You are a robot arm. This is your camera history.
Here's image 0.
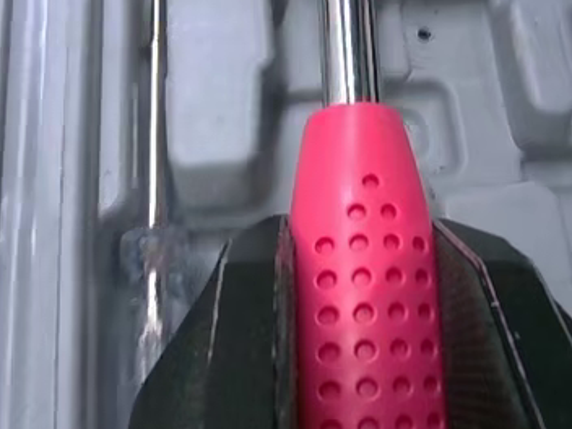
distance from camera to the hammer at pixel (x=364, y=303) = 3.3 in
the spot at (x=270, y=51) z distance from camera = 4.5 in
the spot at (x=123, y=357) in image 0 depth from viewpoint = 4.2 in
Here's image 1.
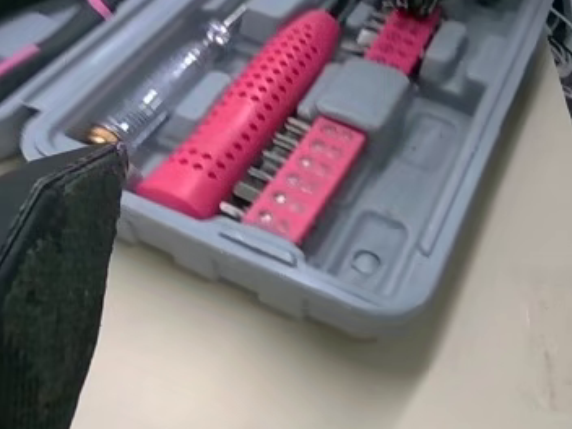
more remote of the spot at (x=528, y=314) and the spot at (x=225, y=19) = The spot at (x=225, y=19)
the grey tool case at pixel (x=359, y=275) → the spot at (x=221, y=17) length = 4.9 in
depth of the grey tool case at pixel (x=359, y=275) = 7.1 in
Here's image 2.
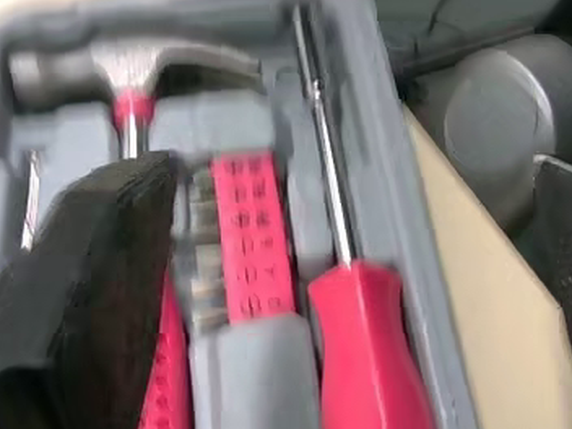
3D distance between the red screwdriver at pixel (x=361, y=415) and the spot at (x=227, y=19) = 5.0 in
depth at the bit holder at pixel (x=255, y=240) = 6.6 in
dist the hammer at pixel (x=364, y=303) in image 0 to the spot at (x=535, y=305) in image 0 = 0.9 in
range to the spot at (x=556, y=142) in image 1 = 8.9 in
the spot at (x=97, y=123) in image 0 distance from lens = 4.2 in
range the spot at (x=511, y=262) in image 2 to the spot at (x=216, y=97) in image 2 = 3.8 in
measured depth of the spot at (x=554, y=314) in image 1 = 7.2 in
